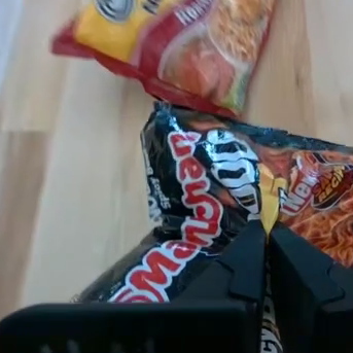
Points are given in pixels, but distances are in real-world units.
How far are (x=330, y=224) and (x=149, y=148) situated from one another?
0.074 meters

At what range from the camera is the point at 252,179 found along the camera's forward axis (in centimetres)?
10.8

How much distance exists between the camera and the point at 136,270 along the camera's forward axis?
11.7 centimetres

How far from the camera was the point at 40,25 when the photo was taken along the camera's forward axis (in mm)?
276

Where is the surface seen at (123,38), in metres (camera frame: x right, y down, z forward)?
(-0.029, -0.080, 0.200)

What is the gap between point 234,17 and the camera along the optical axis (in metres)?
0.214

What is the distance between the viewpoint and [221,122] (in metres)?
0.131

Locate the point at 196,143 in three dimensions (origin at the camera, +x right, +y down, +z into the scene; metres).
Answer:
(0.008, -0.012, 0.121)

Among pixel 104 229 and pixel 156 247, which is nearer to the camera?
pixel 156 247

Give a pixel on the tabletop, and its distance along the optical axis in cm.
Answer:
(107,195), 21.7 cm

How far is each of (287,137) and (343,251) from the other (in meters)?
0.049

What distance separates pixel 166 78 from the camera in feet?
0.672

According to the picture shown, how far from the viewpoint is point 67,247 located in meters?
0.211

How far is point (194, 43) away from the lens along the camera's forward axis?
202mm

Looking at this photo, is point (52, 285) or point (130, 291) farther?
point (52, 285)

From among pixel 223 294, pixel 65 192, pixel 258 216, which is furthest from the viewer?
pixel 65 192

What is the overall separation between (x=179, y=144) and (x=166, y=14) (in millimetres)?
114
